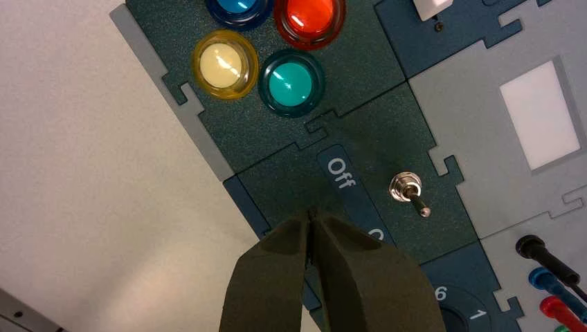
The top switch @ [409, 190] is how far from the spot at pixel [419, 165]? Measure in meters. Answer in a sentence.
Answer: In the real scene, the spot at pixel [419, 165] and the top switch @ [409, 190] are separated by 0.014 meters, point to point.
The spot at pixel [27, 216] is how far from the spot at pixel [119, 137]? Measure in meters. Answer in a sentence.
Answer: In the real scene, the spot at pixel [119, 137] and the spot at pixel [27, 216] are separated by 0.130 meters, point to point.
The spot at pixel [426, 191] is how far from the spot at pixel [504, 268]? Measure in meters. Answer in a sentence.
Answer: In the real scene, the spot at pixel [504, 268] and the spot at pixel [426, 191] are separated by 0.069 meters, point to point.
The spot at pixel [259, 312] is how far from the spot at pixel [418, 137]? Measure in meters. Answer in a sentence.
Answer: In the real scene, the spot at pixel [418, 137] and the spot at pixel [259, 312] are separated by 0.118 meters, point to point.
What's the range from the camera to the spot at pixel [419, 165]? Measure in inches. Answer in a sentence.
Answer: Measured from the camera, the spot at pixel [419, 165] is 6.0 inches away.
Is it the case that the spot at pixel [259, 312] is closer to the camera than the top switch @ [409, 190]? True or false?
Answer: True
